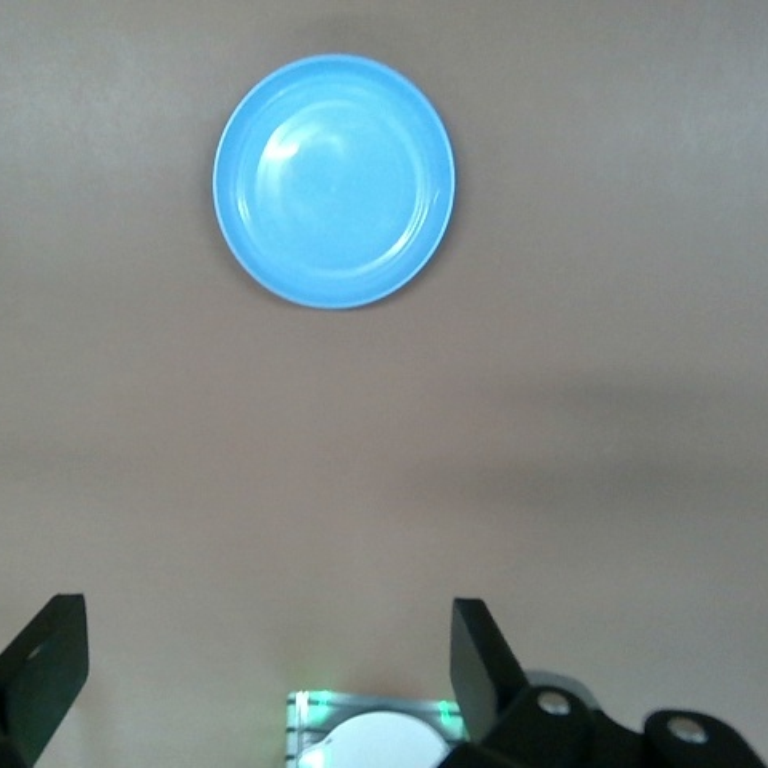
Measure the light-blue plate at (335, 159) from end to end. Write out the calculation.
True size ~ 20.1 cm
Endpoints: (334, 55), (334, 308)
Size in the image = 308 - 55 = 253 px
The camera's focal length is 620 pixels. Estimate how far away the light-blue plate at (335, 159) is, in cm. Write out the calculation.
Distance from the camera = focal length * true size / size in the image = 620 * 20.1 / 253 = 49.3 cm
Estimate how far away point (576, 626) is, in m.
0.626
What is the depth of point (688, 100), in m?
0.493
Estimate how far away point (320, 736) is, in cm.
66.7
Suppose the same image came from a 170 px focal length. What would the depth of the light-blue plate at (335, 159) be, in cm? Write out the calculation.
Distance from the camera = focal length * true size / size in the image = 170 * 20.1 / 253 = 13.5 cm
